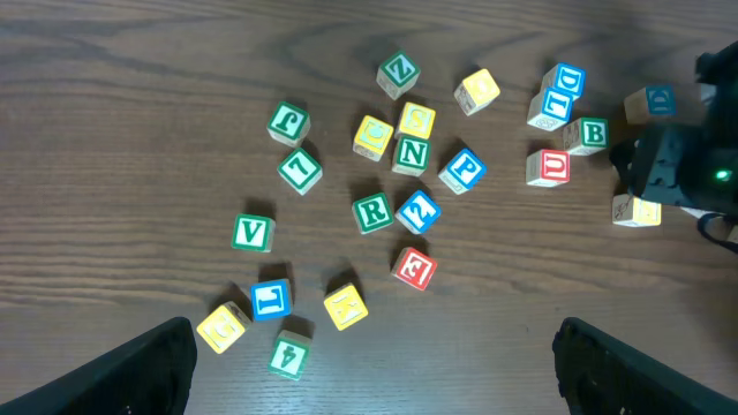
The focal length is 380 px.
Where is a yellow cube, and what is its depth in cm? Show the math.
Location: (344, 304)
Opposite edges: (336, 291), (355, 323)
Span in pixels = sqrt((355 - 336)^2 + (323 - 291)^2) = 37 px
Real span ≈ 3.2 cm
Distance = focal length * real span / span in pixels = 380 * 3.2 / 37 = 32.9 cm
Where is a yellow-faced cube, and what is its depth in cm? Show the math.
Location: (226, 323)
Opposite edges: (211, 313), (237, 339)
Span in pixels = sqrt((237 - 211)^2 + (339 - 313)^2) = 37 px
Real span ≈ 3.1 cm
Distance = focal length * real span / span in pixels = 380 * 3.1 / 37 = 31.8 cm
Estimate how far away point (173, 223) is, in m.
0.353
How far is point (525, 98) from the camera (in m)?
0.406
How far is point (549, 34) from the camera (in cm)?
42.0
